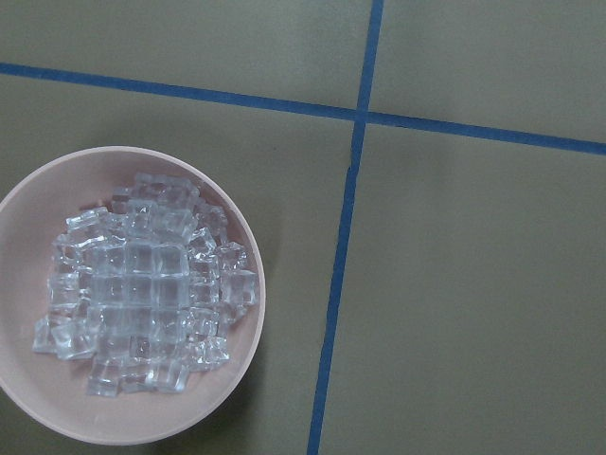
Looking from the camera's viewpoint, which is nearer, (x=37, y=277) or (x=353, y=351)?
(x=37, y=277)

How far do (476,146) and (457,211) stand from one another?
0.060 metres

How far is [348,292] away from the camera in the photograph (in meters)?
0.387

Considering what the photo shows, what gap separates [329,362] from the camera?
387 millimetres

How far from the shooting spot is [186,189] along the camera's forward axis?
1.091ft

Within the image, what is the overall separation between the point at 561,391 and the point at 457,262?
14.6cm

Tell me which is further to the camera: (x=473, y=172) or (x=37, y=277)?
(x=473, y=172)

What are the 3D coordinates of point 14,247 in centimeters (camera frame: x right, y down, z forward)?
(-21.1, 1.6, 31.9)

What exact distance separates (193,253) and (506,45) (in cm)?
32.1

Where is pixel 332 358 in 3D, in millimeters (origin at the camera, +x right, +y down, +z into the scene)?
(25, 117, 387)

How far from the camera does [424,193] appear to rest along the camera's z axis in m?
0.385

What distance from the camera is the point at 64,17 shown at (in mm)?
392

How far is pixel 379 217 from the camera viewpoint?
1.266 ft

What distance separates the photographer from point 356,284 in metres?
0.387

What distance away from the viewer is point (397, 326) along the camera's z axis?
0.386m

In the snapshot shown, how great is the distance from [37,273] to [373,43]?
337 millimetres

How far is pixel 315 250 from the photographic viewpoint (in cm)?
38.7

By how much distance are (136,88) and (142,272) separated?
17.1 cm

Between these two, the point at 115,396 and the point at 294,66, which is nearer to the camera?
the point at 115,396

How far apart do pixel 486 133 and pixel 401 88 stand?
3.28 inches

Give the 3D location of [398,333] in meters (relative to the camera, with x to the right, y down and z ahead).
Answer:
(0.083, 0.094, 0.386)
